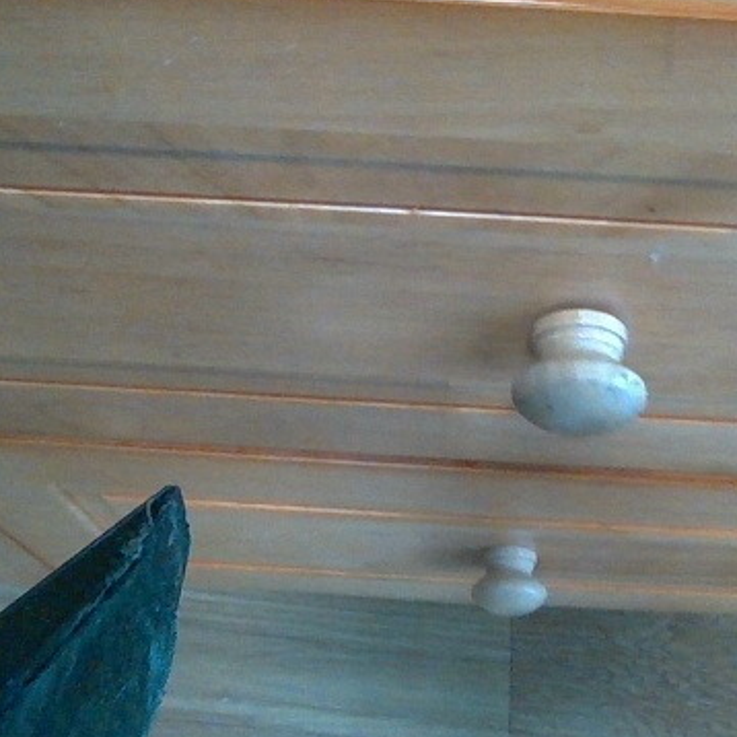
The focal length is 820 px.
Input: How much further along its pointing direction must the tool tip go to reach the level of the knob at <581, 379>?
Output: 4.3 centimeters
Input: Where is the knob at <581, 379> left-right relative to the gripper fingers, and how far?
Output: Right 1.6 centimeters
